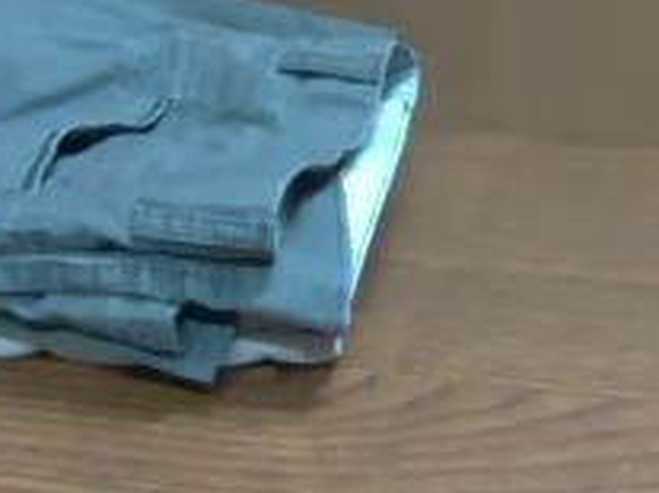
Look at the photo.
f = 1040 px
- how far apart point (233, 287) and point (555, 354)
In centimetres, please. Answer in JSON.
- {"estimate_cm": 14.3}
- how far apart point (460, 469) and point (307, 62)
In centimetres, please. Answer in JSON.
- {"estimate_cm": 20.6}
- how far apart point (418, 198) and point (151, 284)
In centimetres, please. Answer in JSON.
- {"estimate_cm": 21.1}
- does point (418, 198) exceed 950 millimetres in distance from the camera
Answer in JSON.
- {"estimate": false}
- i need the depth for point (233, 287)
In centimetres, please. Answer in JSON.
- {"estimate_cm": 35.7}
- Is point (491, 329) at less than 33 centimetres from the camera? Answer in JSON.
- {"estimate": false}
